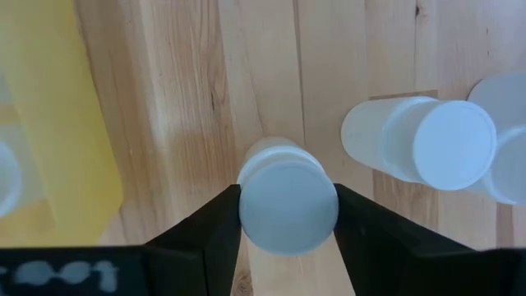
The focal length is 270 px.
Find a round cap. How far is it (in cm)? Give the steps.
Pixel: (455, 136)
Edges: (454, 101), (454, 189)
Size in the image = 189 - 101 = 88 px
Actual size ≈ 3.5 cm
Distance from the camera = focal length · actual size / size in the image = 270 · 3.5 / 88 = 10.7 cm
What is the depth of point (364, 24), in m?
0.16
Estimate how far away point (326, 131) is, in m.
0.17
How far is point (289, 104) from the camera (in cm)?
16.5
